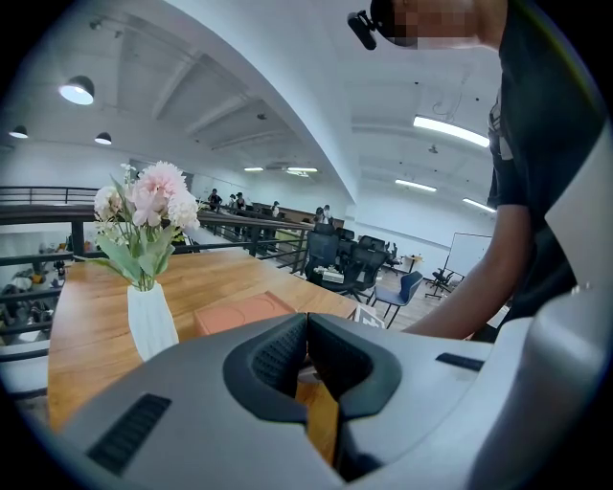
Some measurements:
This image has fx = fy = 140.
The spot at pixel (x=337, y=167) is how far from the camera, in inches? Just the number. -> 114.7
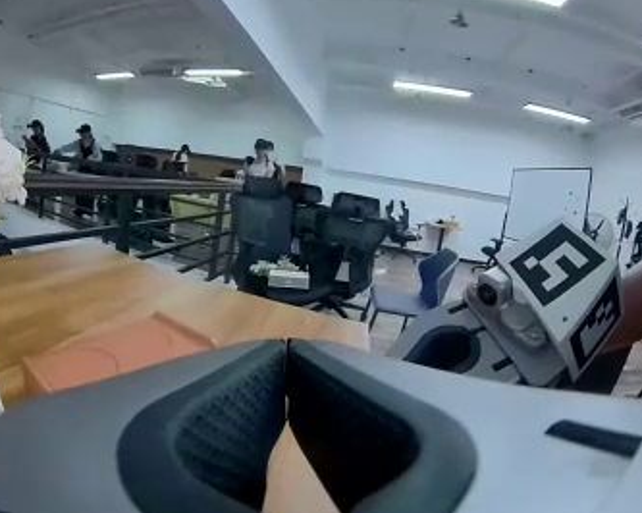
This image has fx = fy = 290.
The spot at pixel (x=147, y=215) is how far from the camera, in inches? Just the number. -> 123.8
